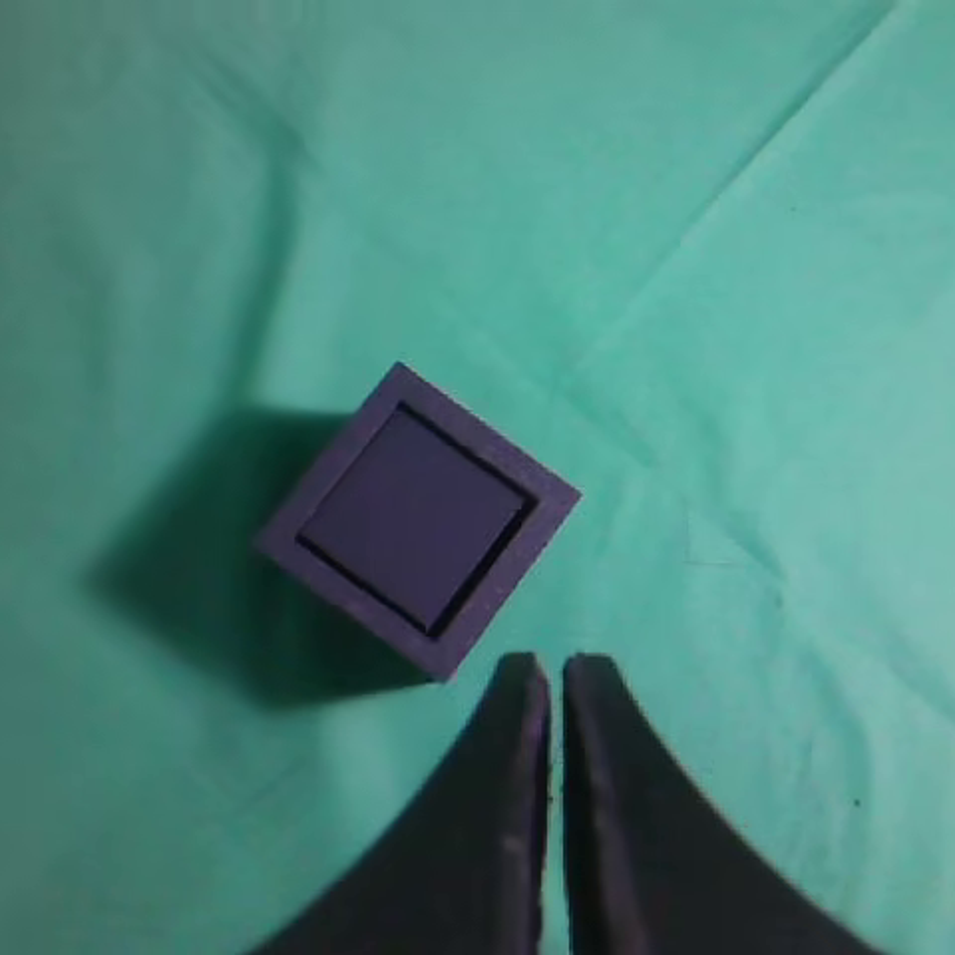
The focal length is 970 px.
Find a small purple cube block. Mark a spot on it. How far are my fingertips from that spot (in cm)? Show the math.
Where the fingertips would meet: pixel (548, 646), depth ≈ 12.1 cm
Small purple cube block: pixel (418, 518), depth ≈ 34.1 cm
Forward = object depth - fingertip depth = 34.1 - 12.1 = 22.0 cm
Right of the fingertips ≈ -4.7 cm
Down from the fingertips ≈ 0.1 cm
Straight-line distance = √(forward² + right² + down²) = √(22.0² + (-4.7)² + 0.1²) = 22.5 cm
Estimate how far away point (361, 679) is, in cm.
39.8
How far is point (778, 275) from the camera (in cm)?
46.4
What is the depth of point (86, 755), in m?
0.39
